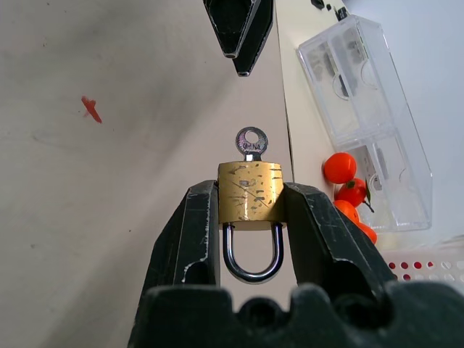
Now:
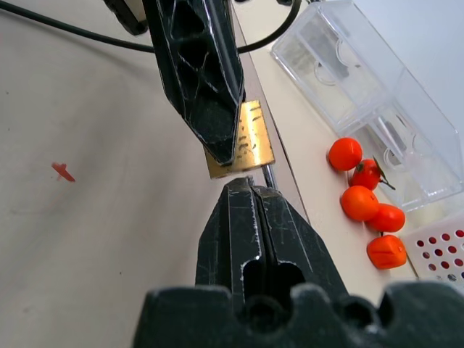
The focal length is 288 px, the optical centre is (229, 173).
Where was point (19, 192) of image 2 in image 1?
[44, 118]
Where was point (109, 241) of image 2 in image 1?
[123, 194]
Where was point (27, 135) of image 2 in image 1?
[62, 58]
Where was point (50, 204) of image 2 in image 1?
[73, 140]
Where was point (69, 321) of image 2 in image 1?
[71, 266]
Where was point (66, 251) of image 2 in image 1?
[80, 193]
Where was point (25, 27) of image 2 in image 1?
out of view
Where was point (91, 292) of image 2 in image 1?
[97, 242]
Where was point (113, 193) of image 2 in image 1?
[135, 146]
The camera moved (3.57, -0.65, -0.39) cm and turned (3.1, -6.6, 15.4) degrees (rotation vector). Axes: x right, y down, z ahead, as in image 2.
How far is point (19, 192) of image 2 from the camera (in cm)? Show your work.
Same point in image 1: (44, 118)
Lens distortion: small
Without the rotation = (44, 118) rotated by (-3.1, 6.6, -15.4) degrees = (83, 180)
Parallax in x = 83 - 19 = 64 px
Pixels from centre = 83 - 229 = -146 px
Depth = (focal length · move right - pixels from centre · move ahead) / parallax = (288 · 3.57 - (-146) · (-0.39)) / 64 = (1028.16 - 56.94) / 64 = 971.22 / 64 = 15.2 cm
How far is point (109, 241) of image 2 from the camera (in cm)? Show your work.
Same point in image 1: (123, 194)
Lens distortion: small
Without the rotation = (123, 194) rotated by (-3.1, 6.6, -15.4) degrees = (169, 231)
Parallax in x = 169 - 109 = 60 px
Pixels from centre = 169 - 229 = -60 px
Depth = (focal length · move right - pixels from centre · move ahead) / parallax = (288 · 3.57 - (-60) · (-0.39)) / 60 = (1028.16 - 23.4) / 60 = 1004.76 / 60 = 16.7 cm
